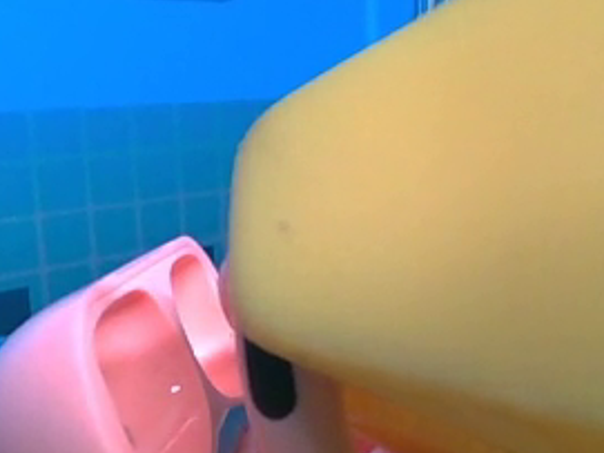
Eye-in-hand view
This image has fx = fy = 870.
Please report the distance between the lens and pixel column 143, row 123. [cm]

60.5 cm

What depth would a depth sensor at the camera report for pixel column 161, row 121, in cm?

61.5 cm

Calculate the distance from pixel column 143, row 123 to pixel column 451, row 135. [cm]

57.5 cm

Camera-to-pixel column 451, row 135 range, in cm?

4.6 cm

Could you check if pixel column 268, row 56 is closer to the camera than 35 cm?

No

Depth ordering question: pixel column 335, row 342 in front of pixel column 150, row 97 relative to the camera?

Yes

